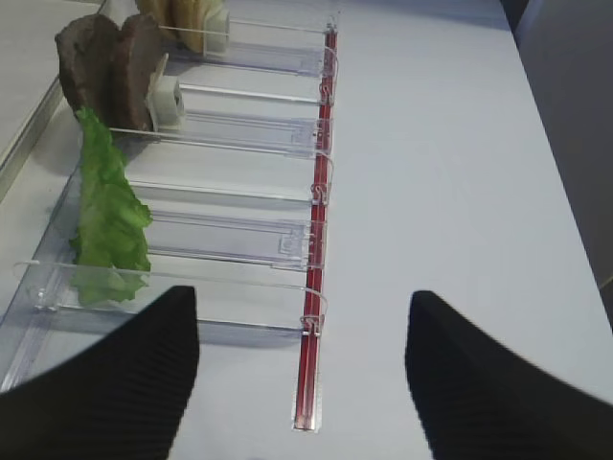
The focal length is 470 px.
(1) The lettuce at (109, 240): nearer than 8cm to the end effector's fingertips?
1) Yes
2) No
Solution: 2) No
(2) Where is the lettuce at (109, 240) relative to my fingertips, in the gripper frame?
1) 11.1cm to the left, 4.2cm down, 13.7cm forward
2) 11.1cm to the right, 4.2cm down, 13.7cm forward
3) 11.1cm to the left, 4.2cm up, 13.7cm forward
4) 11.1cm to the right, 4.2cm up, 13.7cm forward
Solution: 1) 11.1cm to the left, 4.2cm down, 13.7cm forward
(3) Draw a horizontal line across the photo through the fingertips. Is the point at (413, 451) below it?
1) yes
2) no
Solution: 1) yes
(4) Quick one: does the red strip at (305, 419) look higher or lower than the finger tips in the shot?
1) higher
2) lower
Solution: 2) lower
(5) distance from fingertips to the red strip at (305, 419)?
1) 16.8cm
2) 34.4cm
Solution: 1) 16.8cm
